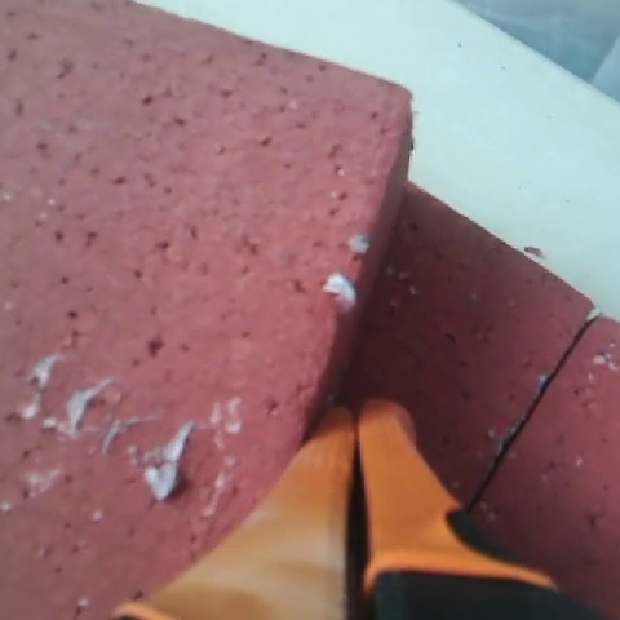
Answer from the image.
The forward distance from the fingertips along the tool axis to the flat bricks at (597, 441) is 2.4 centimetres.
To line the gripper up with the flat bricks at (597, 441), it needs to move 5.5 centimetres to the right.
